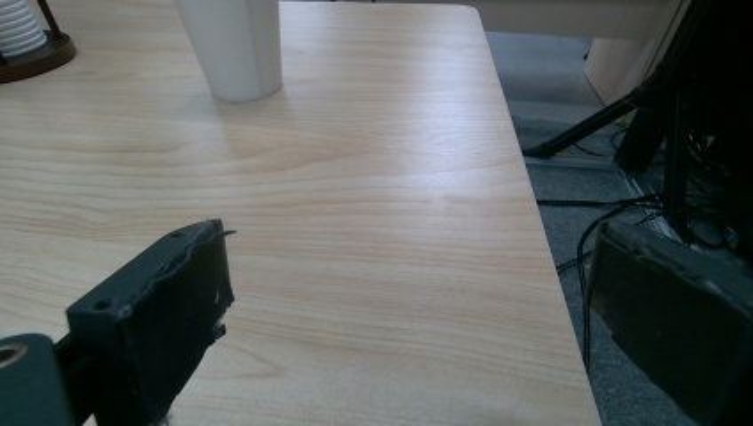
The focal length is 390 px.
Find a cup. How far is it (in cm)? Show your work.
Location: (231, 25)
Edge pixels: (194, 50), (279, 50)
Apparent span = 279 - 194 = 85 px
True span ≈ 5.6 cm
Distance = focal length · true span / apparent span = 390 · 5.6 / 85 = 25.7 cm
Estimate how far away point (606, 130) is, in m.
1.53
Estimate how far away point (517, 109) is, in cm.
168.3
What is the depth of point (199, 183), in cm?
20.6
